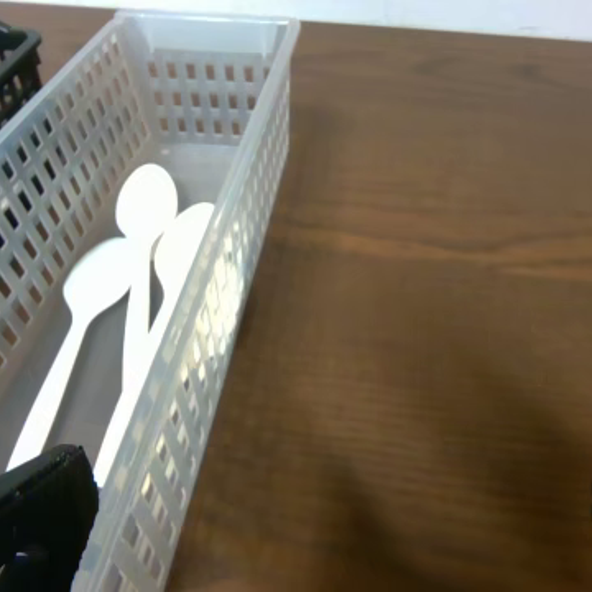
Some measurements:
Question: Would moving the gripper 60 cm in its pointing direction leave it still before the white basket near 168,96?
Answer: nope

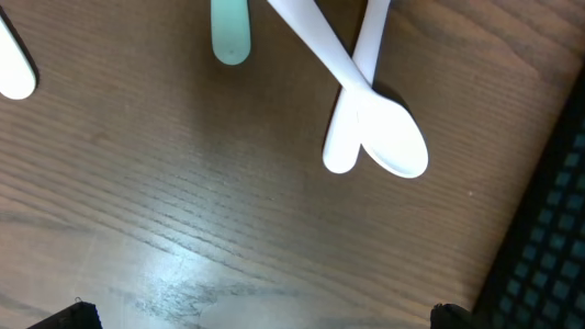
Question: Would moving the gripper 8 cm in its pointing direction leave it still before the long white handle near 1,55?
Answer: yep

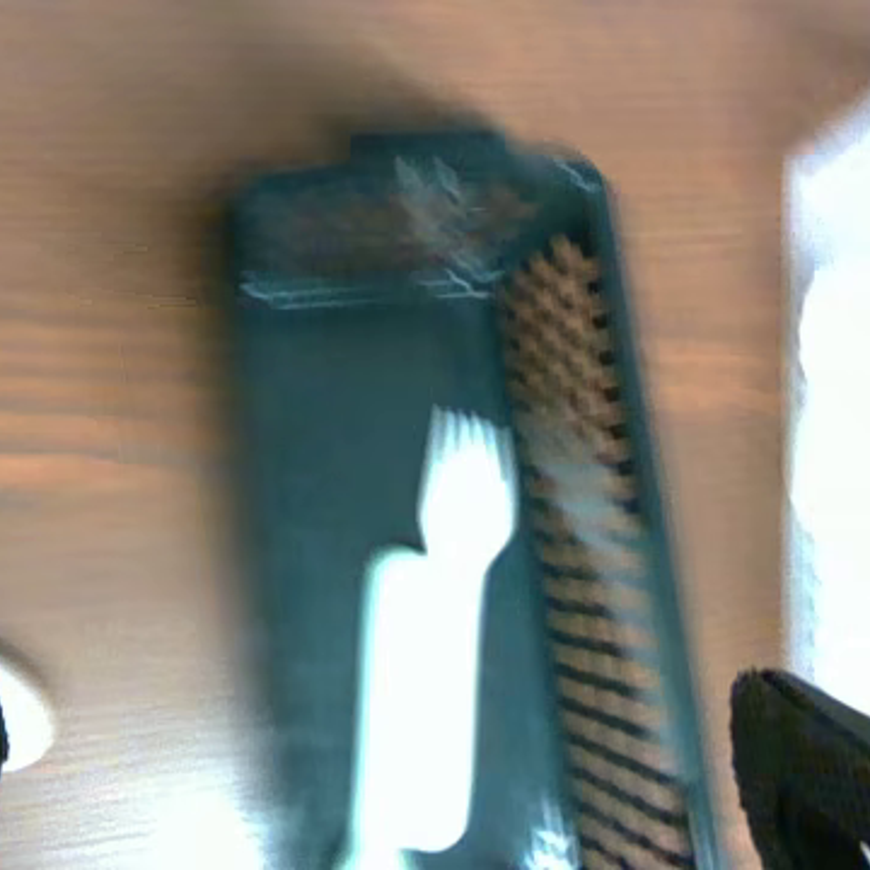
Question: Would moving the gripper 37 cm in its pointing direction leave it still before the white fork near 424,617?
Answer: nope

